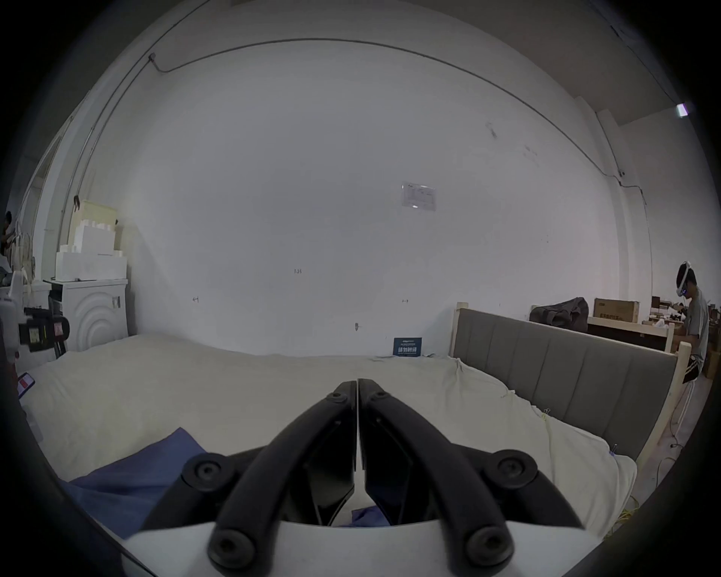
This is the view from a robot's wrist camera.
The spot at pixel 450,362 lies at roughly 40.6 inches from the camera.
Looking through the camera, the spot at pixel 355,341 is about 46.5 inches away.
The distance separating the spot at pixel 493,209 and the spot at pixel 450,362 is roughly 44.0 inches.
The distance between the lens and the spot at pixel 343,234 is 45.3 inches.
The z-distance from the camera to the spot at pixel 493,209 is 50.8 inches.
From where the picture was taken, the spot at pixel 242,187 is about 41.1 inches away.
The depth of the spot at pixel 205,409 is 18.5 inches.
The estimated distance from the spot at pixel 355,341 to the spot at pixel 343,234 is 23.6 inches.
